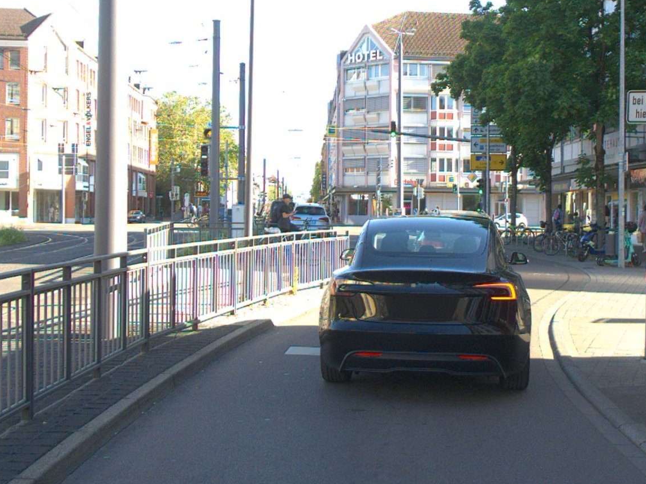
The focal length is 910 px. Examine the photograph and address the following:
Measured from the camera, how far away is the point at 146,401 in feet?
22.6

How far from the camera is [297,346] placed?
33.3ft

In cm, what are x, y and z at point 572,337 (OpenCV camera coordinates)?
(300, 109, 1089)

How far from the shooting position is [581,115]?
27.9m

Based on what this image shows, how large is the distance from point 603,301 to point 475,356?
28.4 feet

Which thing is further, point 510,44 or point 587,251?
point 510,44

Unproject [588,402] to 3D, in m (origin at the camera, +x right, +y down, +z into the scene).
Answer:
(2.18, 1.26, 7.43)

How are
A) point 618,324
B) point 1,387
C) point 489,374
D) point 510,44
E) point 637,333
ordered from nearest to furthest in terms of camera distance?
point 1,387 < point 489,374 < point 637,333 < point 618,324 < point 510,44

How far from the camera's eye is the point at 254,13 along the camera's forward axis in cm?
1280

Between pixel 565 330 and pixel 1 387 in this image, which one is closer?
pixel 1 387

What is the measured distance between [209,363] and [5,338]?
336cm

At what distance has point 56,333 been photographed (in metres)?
6.47

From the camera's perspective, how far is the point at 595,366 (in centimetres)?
894

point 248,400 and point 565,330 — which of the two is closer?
point 248,400

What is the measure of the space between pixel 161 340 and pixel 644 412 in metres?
5.01

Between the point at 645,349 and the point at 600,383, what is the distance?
2274mm

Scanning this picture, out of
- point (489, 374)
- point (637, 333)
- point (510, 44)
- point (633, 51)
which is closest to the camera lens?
point (489, 374)

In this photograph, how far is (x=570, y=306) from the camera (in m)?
14.3

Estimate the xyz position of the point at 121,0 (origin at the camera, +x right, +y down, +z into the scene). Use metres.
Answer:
(-2.14, -2.45, 9.72)

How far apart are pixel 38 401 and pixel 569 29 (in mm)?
23790

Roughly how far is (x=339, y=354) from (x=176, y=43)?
1996cm

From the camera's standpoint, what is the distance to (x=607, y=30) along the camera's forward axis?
27.0 metres

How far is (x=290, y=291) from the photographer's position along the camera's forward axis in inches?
574
